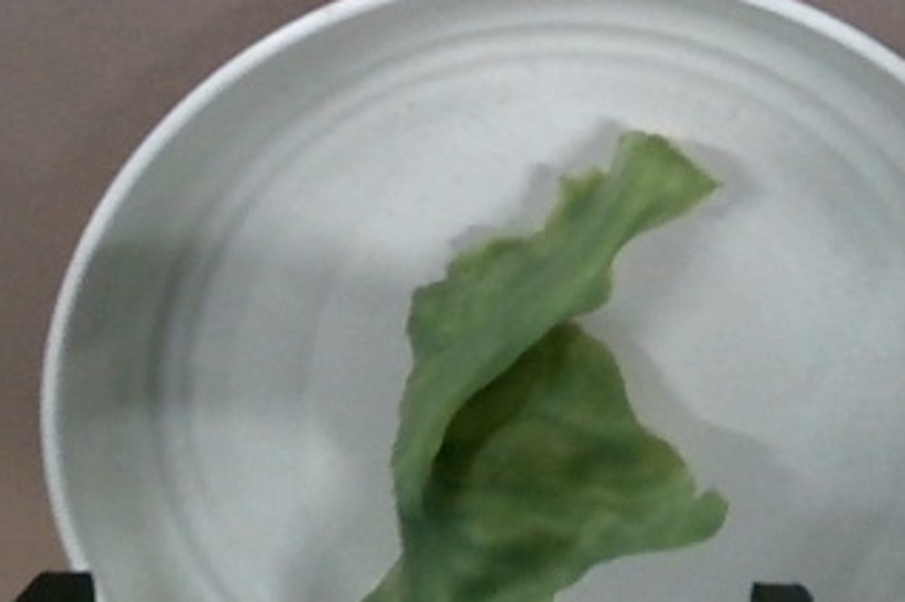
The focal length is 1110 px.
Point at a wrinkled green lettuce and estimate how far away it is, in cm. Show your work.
Location: (532, 477)
Edge pixels: (392, 457), (720, 523)
Size in pixels = sqrt((720 - 392)**2 + (523 - 457)**2) = 335 px
Actual size ~ 6.3 cm
Depth = focal length * actual size / size in pixels = 1110 * 6.3 / 335 = 20.9 cm
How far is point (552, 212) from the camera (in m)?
0.20
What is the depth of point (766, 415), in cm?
22.3
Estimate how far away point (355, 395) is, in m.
0.23
